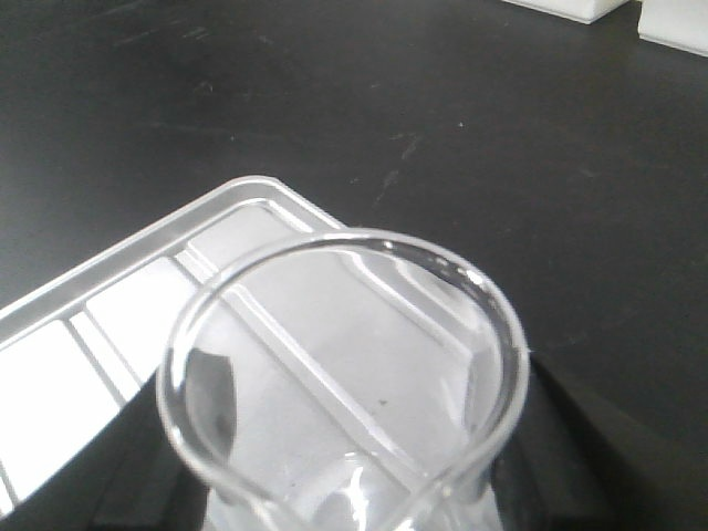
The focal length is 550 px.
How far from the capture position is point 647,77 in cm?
32.8

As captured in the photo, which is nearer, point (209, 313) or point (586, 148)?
point (209, 313)

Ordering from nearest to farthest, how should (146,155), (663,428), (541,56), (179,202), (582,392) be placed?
(582,392) → (663,428) → (179,202) → (146,155) → (541,56)

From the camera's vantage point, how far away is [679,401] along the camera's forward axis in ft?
0.570

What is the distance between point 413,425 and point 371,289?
2.35 inches

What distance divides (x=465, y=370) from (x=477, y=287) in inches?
3.59

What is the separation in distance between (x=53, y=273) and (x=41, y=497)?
7.07 inches

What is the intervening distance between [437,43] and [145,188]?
8.82 inches

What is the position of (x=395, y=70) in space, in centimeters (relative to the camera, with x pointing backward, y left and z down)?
(-35.0, -2.6, -11.5)

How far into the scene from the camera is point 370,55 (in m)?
0.368

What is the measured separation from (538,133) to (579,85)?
0.205ft

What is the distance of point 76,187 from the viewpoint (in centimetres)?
26.9

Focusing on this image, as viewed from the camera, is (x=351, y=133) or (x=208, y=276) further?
(x=351, y=133)

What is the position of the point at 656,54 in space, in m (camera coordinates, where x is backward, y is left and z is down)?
(-0.343, -0.188, -0.122)

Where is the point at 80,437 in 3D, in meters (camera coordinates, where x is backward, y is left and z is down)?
(-0.170, 0.084, 0.058)

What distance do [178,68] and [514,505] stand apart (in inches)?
13.82

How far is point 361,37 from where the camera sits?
0.391 metres

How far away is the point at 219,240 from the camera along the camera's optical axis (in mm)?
236

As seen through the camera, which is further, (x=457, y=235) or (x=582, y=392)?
(x=457, y=235)

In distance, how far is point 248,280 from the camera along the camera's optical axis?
0.110 meters

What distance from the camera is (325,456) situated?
0.180m

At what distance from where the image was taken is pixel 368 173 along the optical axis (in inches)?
10.65

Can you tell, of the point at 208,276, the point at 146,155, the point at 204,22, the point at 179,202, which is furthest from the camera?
the point at 204,22
